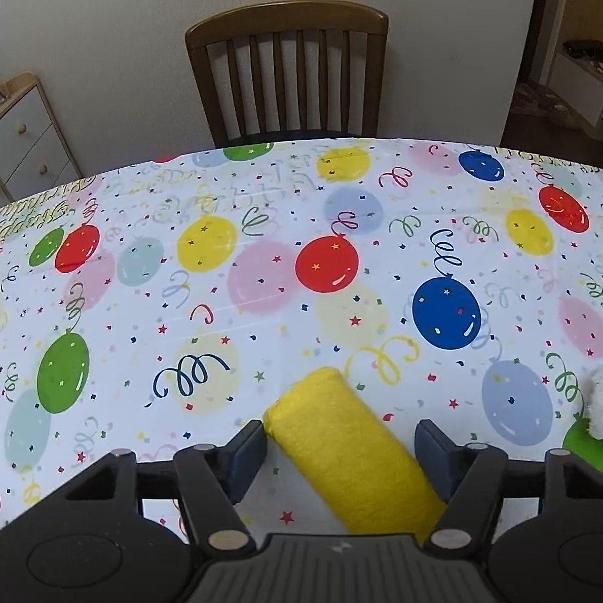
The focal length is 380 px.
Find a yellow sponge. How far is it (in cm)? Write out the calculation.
Pixel: (356, 465)
Opposite edges: (320, 495), (392, 434)
Size in pixels = √((392 − 320)² + (495 − 434)²) = 94 px
Actual size ≈ 3.8 cm
Distance from the camera = focal length × actual size / size in pixels = 380 × 3.8 / 94 = 15.4 cm
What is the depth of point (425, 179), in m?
0.256
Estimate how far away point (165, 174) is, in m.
0.269
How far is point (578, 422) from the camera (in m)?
0.166
